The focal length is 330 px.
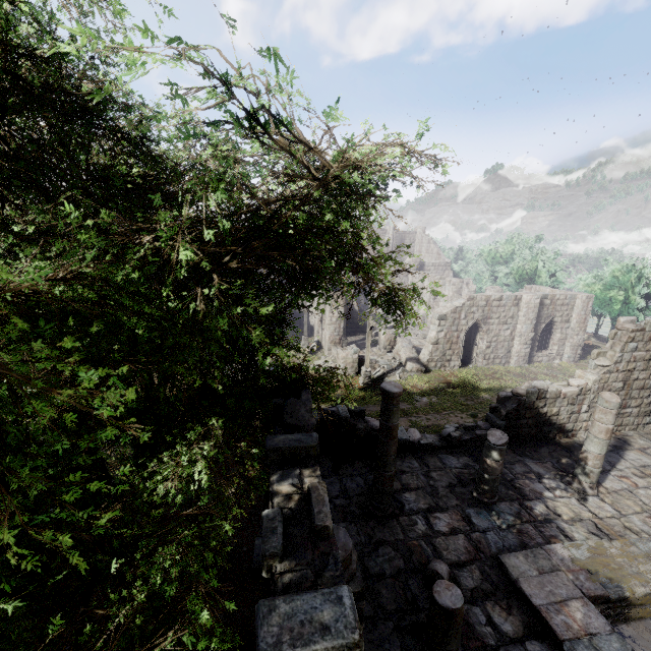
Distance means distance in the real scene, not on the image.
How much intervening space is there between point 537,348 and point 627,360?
17.3 m

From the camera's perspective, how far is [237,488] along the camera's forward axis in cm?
1302

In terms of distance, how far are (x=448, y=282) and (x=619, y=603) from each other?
30.2 meters

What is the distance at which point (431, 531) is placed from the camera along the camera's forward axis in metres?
9.02

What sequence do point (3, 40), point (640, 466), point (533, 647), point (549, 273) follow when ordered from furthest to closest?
point (549, 273) > point (640, 466) > point (533, 647) > point (3, 40)

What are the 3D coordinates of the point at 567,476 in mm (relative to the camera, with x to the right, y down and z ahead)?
(8379, 5239, 11289)

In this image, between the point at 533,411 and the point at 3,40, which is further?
the point at 533,411

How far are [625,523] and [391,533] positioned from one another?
22.8ft

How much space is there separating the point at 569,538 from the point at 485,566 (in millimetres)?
2791

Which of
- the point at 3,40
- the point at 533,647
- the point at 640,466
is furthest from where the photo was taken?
the point at 640,466

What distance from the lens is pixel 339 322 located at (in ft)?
90.3

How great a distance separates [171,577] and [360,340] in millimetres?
29587

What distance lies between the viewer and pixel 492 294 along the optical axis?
24.8 meters

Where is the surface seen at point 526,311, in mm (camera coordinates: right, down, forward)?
(15497, -1059, 25109)

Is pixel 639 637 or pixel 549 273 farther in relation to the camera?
pixel 549 273

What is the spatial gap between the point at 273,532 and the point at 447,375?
75.6 feet

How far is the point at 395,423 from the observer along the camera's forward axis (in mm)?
8719

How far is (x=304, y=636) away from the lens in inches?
97.5

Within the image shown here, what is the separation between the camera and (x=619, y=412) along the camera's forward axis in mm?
13523

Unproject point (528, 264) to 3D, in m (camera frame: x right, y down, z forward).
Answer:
(22.29, -6.65, 35.75)

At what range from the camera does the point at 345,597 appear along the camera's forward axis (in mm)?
2732

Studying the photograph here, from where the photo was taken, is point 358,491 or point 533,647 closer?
point 533,647

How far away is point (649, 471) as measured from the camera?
11.6 meters
